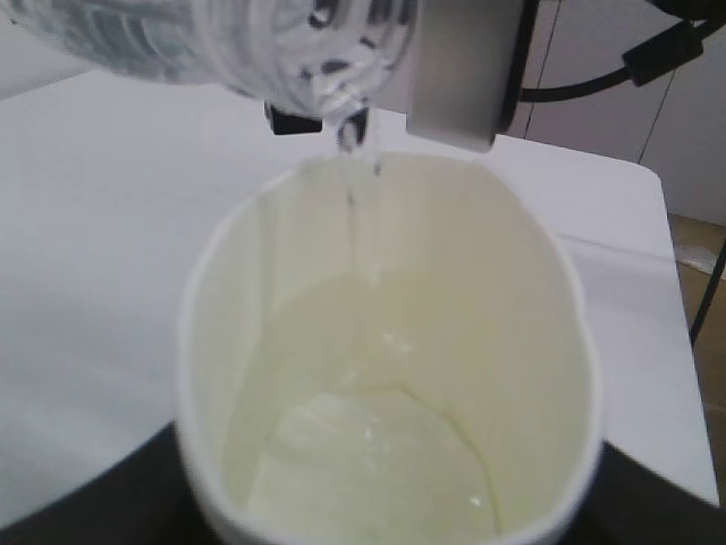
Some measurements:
Relative to the camera, point (102,288) sits at a depth of 0.316 m.
Relative to the camera, point (151,346) sits at a depth of 0.283 m.
Relative to the camera, point (548,136) sits at a depth of 2.036 m.
Relative to the camera, point (153,492) sits at a depth of 0.072 m.
Relative to the camera, point (175,109) sits at a depth of 0.557 m.
Relative to the camera, point (41,244) sits at a depth of 0.345 m.
Point (13,196) sits 0.390 m from the camera.
